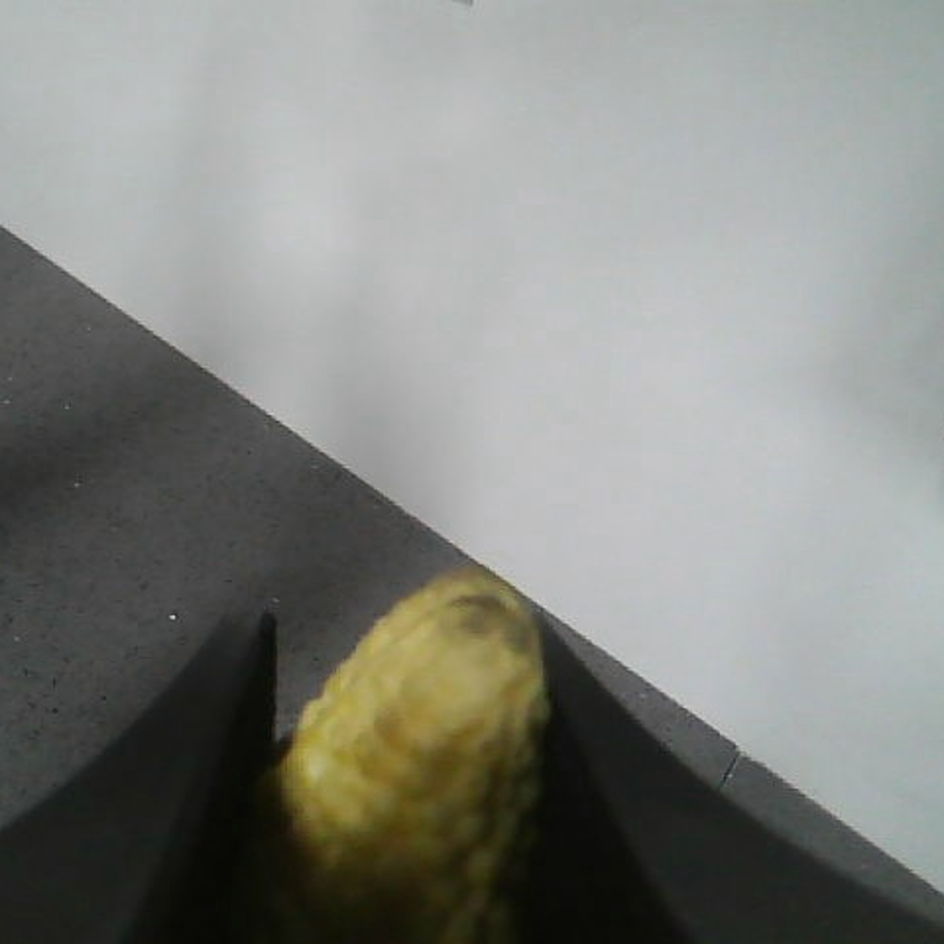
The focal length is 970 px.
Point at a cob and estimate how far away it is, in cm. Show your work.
Pixel: (392, 834)
Opposite edges: (290, 747), (540, 777)
Span in the image = sqrt((540 - 290)^2 + (777 - 747)^2) = 252 px
Physical span ≈ 2.3 cm
Distance from the camera = focal length * physical span / span in the image = 970 * 2.3 / 252 = 8.9 cm
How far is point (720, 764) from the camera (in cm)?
62.3
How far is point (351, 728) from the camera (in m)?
0.090
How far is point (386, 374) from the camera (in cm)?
66.6
